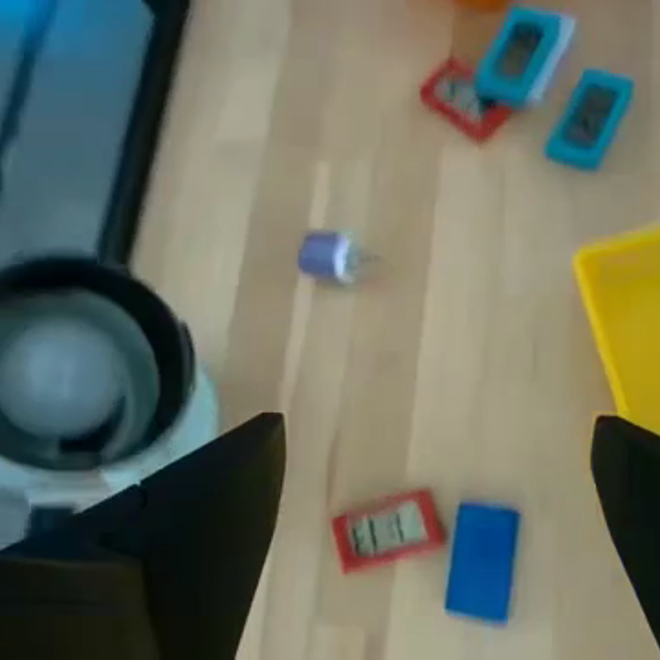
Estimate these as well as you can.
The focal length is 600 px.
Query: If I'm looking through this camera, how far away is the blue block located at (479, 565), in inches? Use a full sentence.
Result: In this image, the depth of the blue block located at (479, 565) is roughly 13.0 inches.
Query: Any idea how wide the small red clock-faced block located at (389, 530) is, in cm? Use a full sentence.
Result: The real-world width of the small red clock-faced block located at (389, 530) is close to 3.4 centimeters.
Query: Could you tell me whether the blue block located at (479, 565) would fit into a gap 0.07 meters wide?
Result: Yes.
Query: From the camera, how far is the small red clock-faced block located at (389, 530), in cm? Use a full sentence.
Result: The range from the camera to the small red clock-faced block located at (389, 530) is 35.3 centimeters.
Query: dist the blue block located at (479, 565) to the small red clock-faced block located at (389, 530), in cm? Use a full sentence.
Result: The small red clock-faced block located at (389, 530) lies at a distance from the blue block located at (479, 565) of about 5.6 centimeters.
